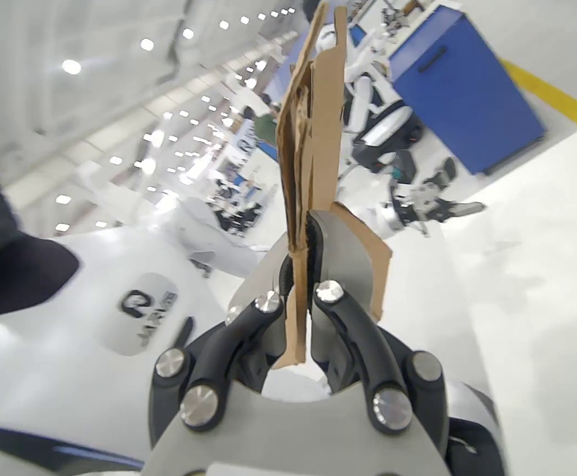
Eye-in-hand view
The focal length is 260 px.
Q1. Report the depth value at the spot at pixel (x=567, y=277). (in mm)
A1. 408 mm.

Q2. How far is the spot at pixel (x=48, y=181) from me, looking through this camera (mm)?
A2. 3588 mm.

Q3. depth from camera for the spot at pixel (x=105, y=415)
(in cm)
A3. 25.3 cm.

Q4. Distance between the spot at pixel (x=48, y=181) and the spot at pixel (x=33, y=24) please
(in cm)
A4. 195.3 cm.

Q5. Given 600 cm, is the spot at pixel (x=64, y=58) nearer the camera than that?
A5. Yes.

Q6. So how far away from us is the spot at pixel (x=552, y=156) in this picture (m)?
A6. 0.548 m.

